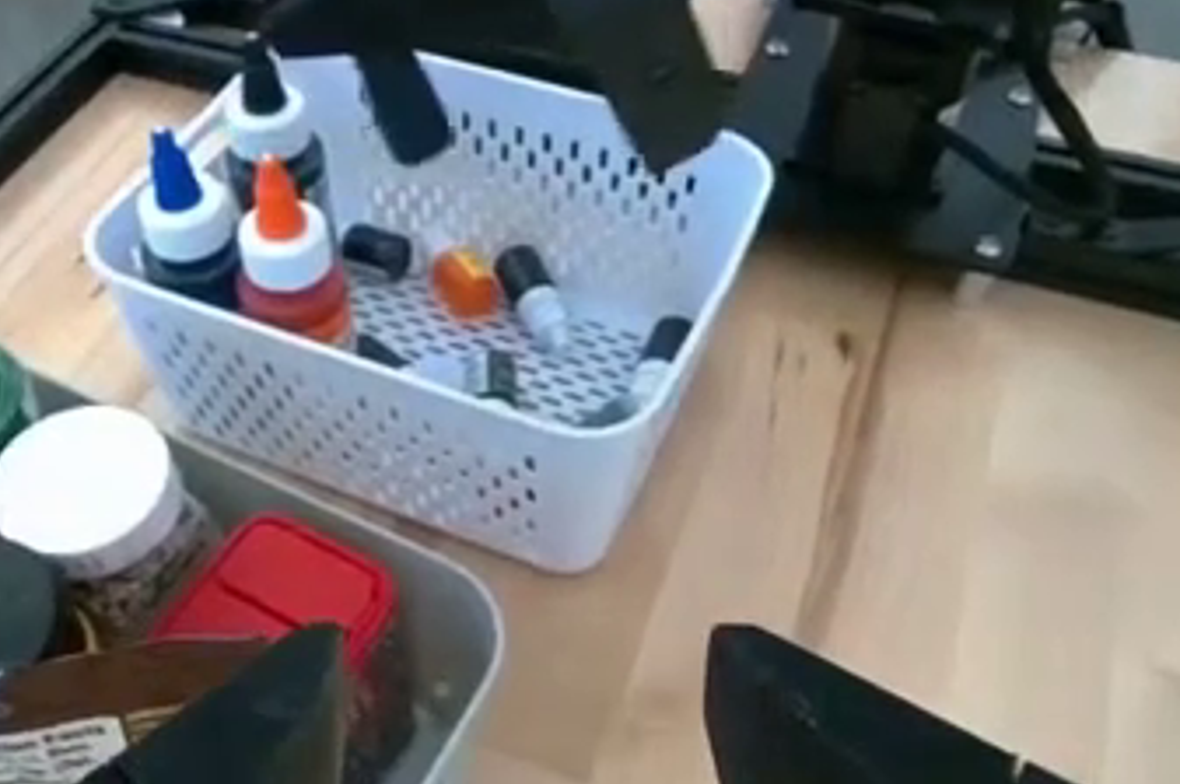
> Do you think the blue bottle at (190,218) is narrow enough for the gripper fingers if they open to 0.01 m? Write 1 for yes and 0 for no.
0
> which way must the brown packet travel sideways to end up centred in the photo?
right
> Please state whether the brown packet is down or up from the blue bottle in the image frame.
down
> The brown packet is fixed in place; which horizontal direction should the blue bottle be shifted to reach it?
left
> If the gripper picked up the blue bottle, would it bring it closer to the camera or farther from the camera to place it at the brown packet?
closer
